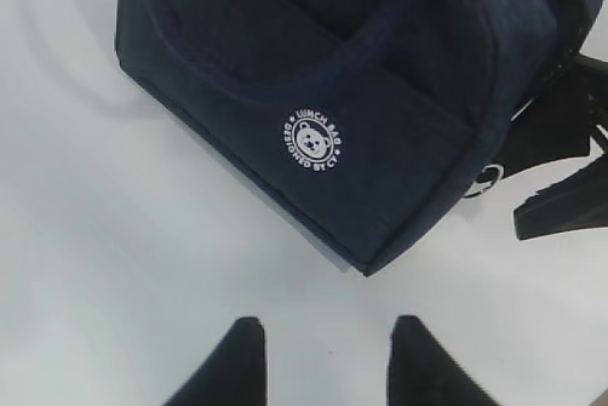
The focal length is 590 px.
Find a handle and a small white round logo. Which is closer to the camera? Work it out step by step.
Handle: pixel (334, 69), depth ≈ 25.6 cm
Small white round logo: pixel (313, 142), depth ≈ 30.0 cm
Depths: 25.6 < 30.0
Closer: handle
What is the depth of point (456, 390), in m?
0.088
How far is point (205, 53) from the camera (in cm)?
29.9
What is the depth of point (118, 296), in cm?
32.6
